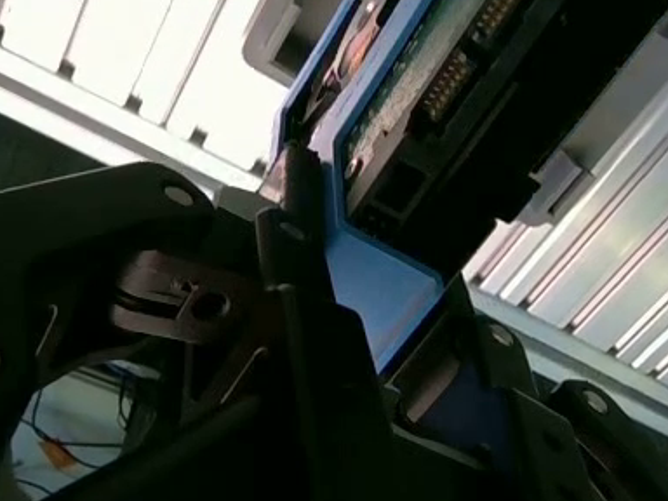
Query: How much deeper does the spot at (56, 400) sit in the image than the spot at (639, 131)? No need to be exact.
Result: My estimate is 97 centimetres.
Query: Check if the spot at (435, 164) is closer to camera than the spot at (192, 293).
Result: No
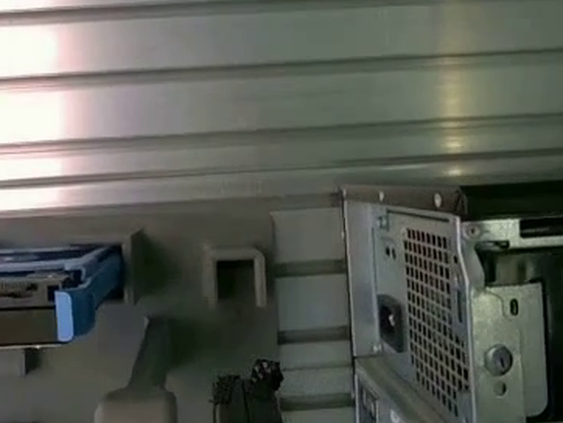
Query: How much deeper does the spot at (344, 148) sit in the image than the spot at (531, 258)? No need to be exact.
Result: My estimate is 16 centimetres.
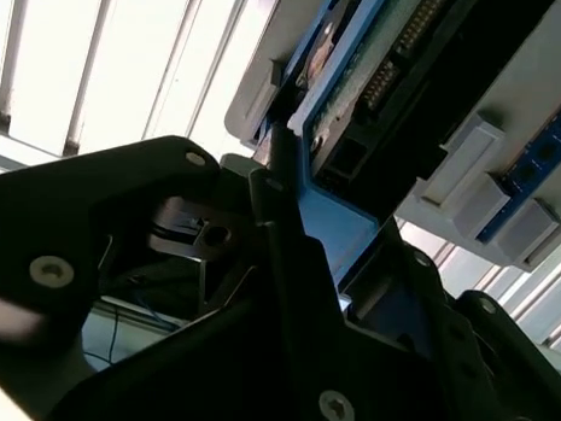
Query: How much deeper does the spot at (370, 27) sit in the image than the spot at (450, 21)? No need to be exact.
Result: My estimate is 3 centimetres.
